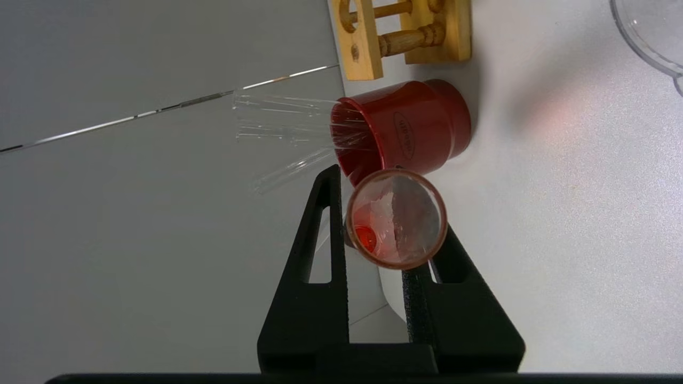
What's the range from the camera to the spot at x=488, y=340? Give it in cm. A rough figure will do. 7
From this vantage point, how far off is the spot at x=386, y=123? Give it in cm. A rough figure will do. 24
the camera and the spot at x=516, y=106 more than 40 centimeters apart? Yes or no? no
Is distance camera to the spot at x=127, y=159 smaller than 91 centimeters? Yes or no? yes
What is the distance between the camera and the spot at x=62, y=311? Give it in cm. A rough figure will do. 39
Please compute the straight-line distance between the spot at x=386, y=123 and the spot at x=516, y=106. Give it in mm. 90
